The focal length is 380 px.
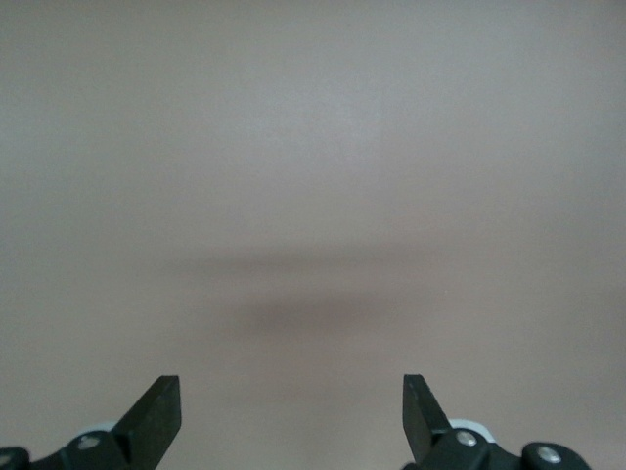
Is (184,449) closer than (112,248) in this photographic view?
No

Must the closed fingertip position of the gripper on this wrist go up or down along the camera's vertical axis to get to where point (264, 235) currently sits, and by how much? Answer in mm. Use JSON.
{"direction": "up", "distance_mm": 68}

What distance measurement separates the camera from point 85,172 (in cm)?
54.0

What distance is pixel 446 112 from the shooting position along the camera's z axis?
535 millimetres

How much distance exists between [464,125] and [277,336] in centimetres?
41.4

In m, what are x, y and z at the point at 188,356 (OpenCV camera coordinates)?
(-0.198, 0.182, 0.585)

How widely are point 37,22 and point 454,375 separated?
2.580ft

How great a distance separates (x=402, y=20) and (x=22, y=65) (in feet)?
1.718

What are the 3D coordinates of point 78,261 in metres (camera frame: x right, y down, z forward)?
(-0.353, 0.034, 0.559)

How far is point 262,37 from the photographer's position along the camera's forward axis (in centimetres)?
51.6

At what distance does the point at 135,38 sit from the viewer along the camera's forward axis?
513 mm

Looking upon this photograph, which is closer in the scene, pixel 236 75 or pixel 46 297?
pixel 236 75

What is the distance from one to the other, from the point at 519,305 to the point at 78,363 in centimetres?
68.9

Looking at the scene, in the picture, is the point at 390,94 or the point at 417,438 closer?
the point at 417,438

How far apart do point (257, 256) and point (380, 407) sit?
1.021 feet

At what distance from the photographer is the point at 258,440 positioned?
60.9 cm

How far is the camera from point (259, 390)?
1.953 feet

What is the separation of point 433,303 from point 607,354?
0.296 metres

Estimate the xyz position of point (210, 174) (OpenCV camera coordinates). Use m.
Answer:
(-0.151, -0.092, 0.543)

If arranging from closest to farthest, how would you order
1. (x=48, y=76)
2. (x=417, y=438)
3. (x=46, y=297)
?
(x=417, y=438) → (x=48, y=76) → (x=46, y=297)

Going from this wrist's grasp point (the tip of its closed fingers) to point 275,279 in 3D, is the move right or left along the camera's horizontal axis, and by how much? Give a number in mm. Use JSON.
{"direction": "left", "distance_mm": 51}

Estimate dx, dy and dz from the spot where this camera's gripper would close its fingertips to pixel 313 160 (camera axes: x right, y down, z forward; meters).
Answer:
(0.007, -0.175, 0.378)

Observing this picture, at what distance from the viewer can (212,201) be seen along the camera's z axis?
21.61 inches

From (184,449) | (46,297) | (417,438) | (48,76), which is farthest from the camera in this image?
(184,449)

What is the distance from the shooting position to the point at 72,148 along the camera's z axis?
534 mm

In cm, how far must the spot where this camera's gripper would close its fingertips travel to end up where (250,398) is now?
48.1

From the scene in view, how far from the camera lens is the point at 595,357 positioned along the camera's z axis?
596 millimetres
